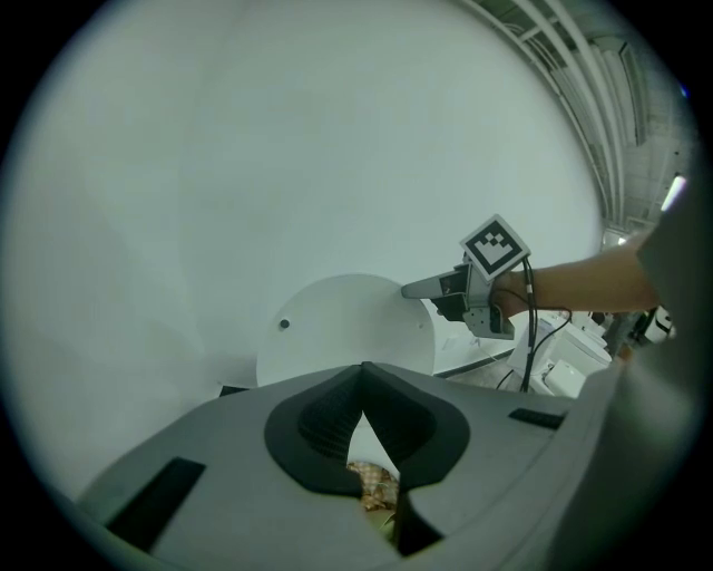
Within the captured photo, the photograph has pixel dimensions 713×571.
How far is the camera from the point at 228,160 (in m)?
0.341

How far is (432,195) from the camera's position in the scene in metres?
0.504

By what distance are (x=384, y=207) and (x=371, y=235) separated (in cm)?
9.8

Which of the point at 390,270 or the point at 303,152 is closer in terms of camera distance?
the point at 303,152

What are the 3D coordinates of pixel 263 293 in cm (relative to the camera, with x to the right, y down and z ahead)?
(-30.8, 3.3, 51.3)

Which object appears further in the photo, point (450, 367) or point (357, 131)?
point (450, 367)

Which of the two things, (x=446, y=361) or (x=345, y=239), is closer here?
(x=345, y=239)

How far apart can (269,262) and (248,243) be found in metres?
0.084

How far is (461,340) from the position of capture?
813 mm

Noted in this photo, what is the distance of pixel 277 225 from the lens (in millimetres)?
449

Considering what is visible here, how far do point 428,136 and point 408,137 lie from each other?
7.9 cm

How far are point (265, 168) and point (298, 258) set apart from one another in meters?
0.278

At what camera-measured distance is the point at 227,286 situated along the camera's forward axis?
473 millimetres

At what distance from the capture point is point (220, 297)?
0.477 meters

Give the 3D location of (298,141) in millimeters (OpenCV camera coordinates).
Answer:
(-163, -399, 370)

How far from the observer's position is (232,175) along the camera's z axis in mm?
362

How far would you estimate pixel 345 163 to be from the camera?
0.422 m
